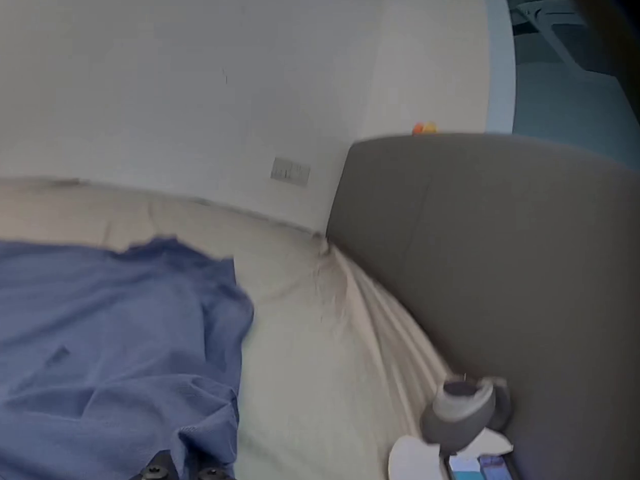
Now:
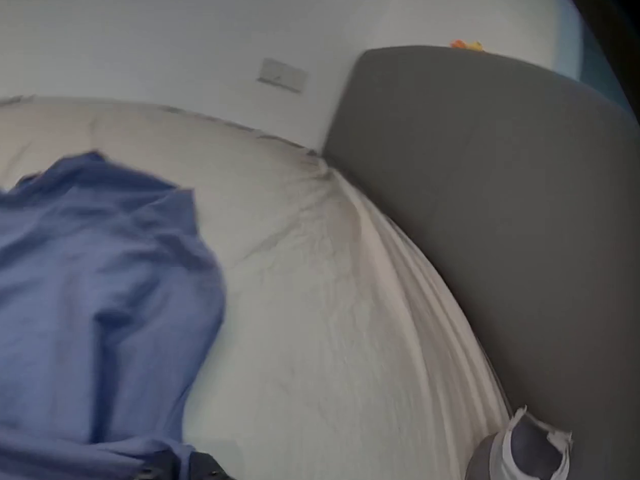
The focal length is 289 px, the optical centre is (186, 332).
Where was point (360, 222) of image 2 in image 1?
[347, 281]
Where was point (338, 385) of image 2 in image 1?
[319, 352]
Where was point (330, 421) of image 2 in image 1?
[315, 364]
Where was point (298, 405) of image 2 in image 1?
[297, 356]
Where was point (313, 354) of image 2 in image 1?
[305, 340]
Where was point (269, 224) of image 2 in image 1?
[280, 283]
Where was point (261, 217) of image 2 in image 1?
[275, 279]
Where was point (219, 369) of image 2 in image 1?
[256, 339]
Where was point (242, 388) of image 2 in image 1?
[268, 346]
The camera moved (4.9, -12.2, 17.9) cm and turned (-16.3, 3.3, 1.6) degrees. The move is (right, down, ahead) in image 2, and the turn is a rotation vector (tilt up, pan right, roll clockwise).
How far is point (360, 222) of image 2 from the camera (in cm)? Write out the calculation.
Same point in image 1: (347, 281)
Lens distortion: too large to triangulate
Depth ~ 45.3 cm
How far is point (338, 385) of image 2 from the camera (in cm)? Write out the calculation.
Same point in image 1: (319, 352)
Lens distortion: too large to triangulate
Depth ~ 19.3 cm
